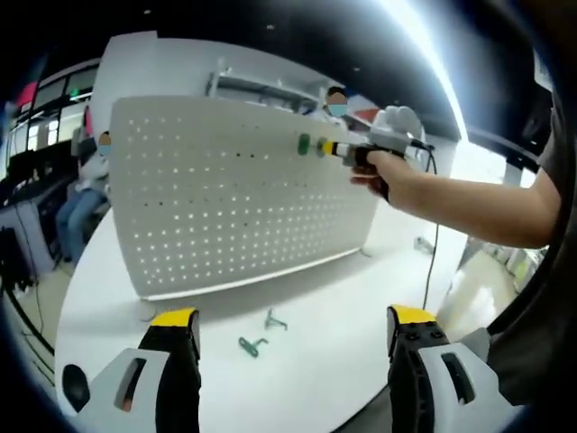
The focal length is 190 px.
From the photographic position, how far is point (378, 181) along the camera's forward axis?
299 millimetres

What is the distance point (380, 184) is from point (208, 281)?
0.38 meters

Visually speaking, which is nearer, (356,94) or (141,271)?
(141,271)

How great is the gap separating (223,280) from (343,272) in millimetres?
331

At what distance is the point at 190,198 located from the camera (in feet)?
0.91

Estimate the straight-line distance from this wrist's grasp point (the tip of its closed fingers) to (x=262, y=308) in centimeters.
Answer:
27.4

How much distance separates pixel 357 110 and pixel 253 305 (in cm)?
422.7

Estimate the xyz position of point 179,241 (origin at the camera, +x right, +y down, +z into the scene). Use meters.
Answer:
(-0.193, 0.036, 0.292)

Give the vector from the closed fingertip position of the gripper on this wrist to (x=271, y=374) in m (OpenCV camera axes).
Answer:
(-0.027, 0.190, 0.102)

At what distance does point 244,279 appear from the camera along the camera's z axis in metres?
0.41

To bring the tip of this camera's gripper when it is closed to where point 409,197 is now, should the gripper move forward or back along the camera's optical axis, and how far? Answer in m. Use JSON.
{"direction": "forward", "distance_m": 0.079}

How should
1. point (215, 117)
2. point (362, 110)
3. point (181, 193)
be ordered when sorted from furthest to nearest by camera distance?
point (362, 110) > point (181, 193) > point (215, 117)

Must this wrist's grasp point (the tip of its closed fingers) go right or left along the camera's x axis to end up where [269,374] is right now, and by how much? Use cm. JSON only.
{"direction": "left", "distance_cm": 3.1}

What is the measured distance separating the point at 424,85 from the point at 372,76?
3.132 ft

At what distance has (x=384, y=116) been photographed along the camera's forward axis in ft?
0.77

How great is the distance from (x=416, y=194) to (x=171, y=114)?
0.34 metres

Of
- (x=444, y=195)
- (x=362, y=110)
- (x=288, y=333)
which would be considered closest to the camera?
(x=444, y=195)

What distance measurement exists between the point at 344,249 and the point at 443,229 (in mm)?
1172

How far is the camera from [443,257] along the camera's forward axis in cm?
70.1

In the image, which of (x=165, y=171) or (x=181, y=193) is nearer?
(x=165, y=171)

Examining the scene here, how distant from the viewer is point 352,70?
7.919ft

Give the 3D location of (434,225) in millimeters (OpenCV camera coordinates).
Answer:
(1126, 42, 1202)

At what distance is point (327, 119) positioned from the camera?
1485 mm

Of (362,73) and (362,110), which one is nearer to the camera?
(362,73)

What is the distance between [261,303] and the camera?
37.2cm

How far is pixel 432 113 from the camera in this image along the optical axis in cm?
289.6

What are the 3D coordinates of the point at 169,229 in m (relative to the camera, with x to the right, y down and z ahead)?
(-0.203, 0.015, 0.273)
